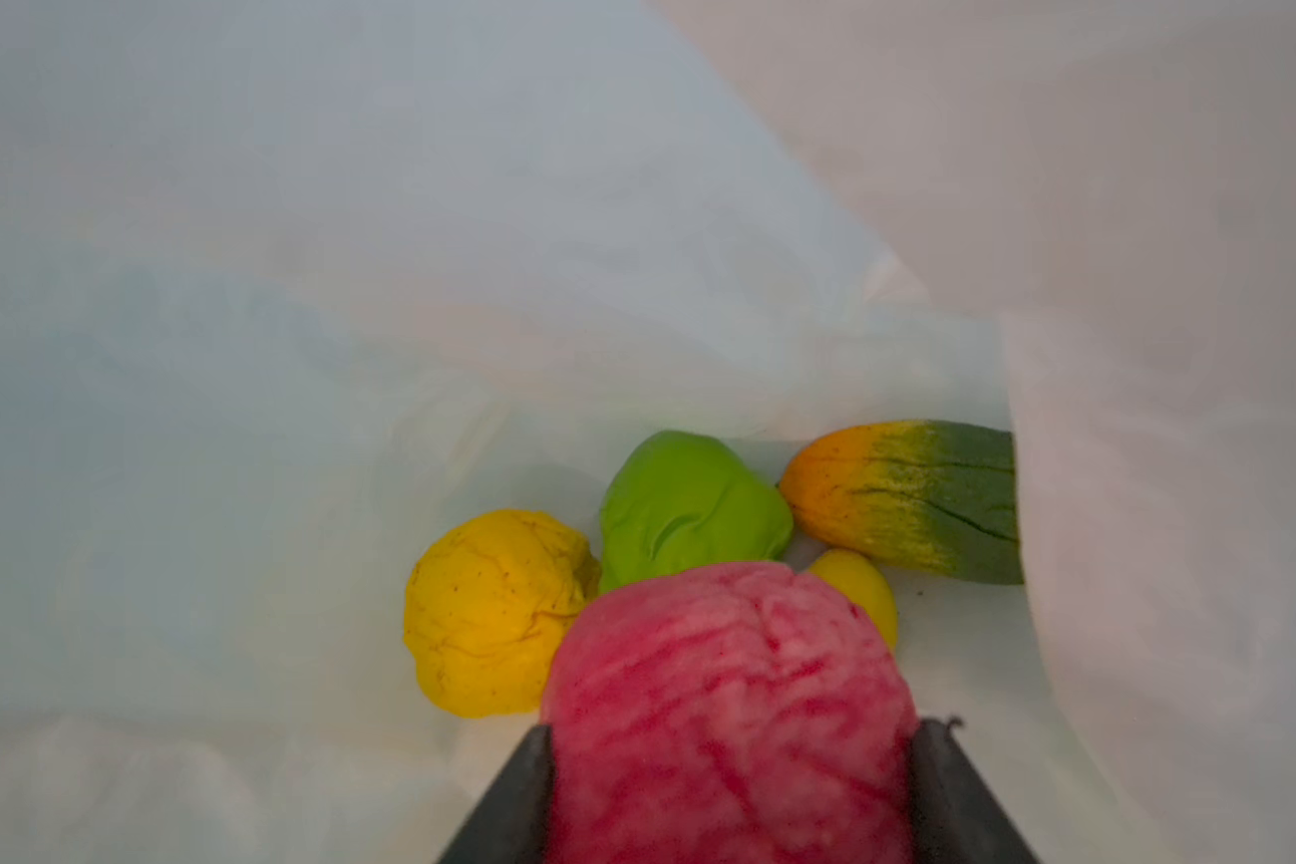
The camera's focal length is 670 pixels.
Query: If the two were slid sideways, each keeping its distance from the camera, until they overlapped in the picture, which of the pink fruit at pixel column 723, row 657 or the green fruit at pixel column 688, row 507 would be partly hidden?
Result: The green fruit.
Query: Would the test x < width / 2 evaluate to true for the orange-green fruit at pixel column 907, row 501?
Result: No.
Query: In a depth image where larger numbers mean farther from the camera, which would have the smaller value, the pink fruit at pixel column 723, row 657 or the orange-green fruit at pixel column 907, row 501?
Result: The pink fruit.
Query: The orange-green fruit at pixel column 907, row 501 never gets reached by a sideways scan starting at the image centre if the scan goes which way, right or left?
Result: Left.
